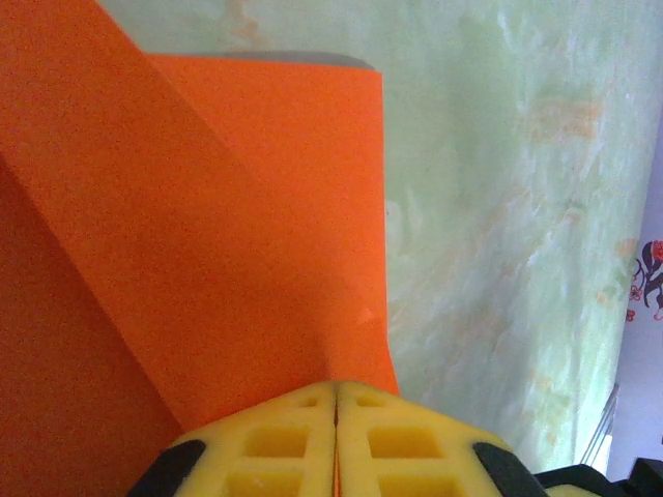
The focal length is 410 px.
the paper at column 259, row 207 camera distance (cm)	7.4
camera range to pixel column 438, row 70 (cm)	11.3
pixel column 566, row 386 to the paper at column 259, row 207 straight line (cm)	32.2
